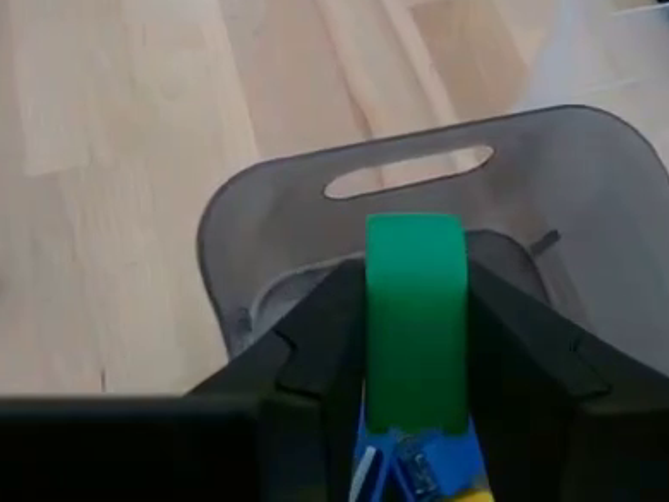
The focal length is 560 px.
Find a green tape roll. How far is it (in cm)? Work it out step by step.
Pixel: (417, 254)
Edge pixels: (416, 215), (416, 430)
Span in pixels = 430 - 215 = 215 px
Actual span ~ 3.6 cm
Depth = focal length * actual span / span in pixels = 560 * 3.6 / 215 = 9.4 cm
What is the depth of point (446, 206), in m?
0.21
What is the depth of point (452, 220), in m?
0.10
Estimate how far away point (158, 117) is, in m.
0.24
